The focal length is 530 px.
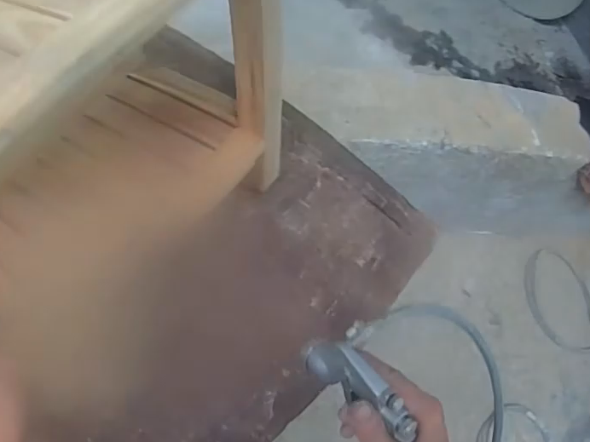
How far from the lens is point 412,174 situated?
4.406 ft

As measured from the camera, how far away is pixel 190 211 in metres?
0.727

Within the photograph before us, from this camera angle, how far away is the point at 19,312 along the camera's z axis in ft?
2.141

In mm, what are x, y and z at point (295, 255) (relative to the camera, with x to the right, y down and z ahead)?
(0, 54, 844)

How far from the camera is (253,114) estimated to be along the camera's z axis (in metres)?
0.705

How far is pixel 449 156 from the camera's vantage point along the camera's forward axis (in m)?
1.302

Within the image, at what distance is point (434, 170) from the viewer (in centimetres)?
134.4

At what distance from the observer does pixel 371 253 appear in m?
0.889

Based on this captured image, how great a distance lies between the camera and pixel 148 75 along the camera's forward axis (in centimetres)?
78.5

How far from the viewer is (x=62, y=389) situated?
0.660 meters
